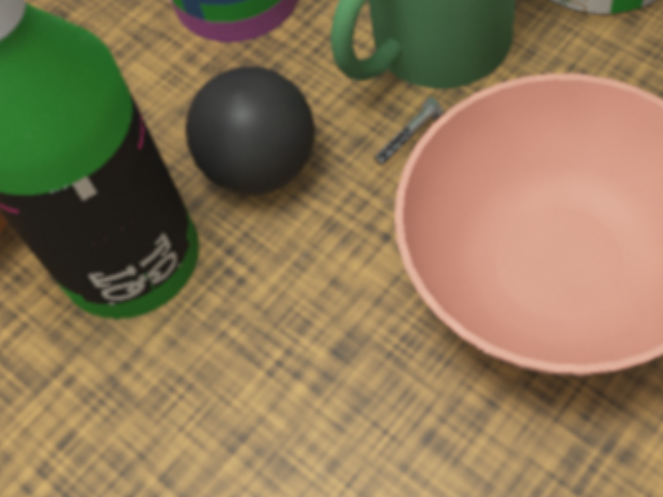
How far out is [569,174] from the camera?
0.43m

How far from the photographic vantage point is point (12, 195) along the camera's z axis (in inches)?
13.69

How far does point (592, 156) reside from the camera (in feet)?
1.40

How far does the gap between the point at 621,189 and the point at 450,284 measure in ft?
0.30

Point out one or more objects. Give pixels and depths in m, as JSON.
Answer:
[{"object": "bottle", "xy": [53, 137], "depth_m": 0.329}, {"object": "bowl", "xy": [569, 224], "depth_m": 0.424}]

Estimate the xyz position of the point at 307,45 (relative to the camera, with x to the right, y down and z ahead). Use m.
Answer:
(-0.012, -0.102, 0.497)

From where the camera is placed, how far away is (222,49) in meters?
0.50

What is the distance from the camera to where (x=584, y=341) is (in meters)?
0.39

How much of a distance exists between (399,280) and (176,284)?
0.10 m

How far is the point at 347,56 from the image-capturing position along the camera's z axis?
0.42 metres

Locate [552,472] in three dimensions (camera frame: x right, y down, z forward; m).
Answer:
(0.086, 0.087, 0.377)

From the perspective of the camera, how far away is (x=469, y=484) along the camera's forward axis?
0.38m

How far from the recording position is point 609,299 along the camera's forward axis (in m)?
0.41
